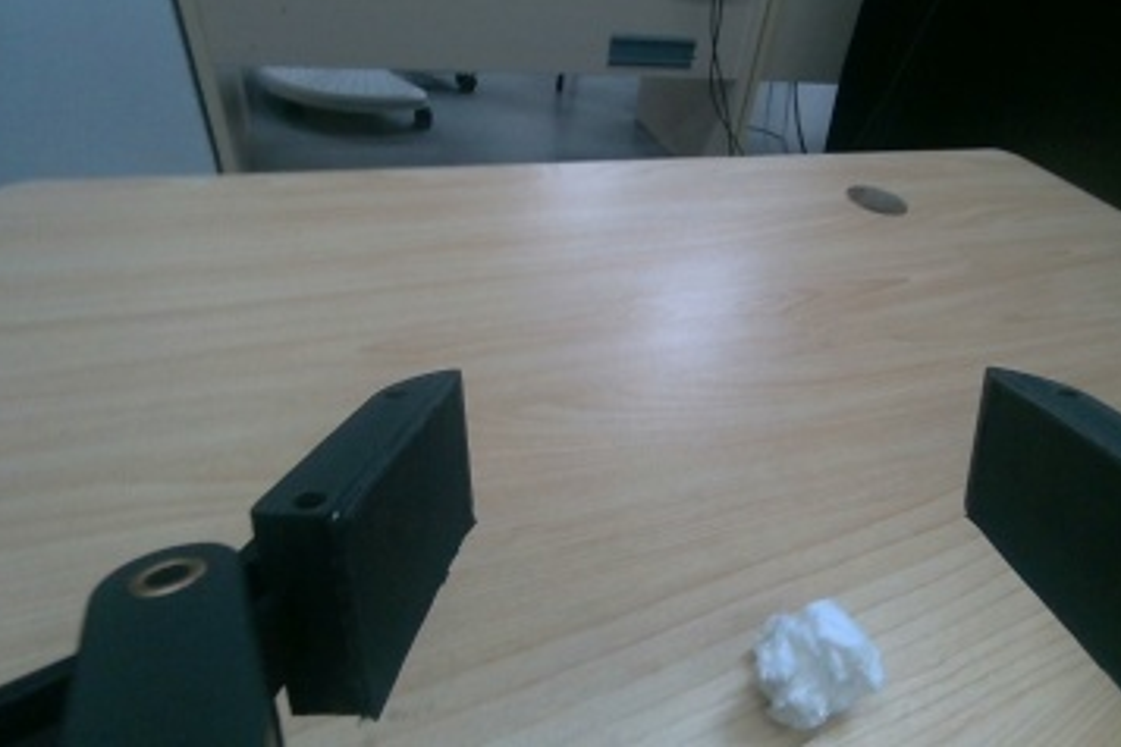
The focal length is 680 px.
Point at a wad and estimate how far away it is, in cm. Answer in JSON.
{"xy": [817, 663], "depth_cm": 19.8}
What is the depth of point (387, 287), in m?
0.343
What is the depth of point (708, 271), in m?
0.406
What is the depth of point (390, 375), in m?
0.294
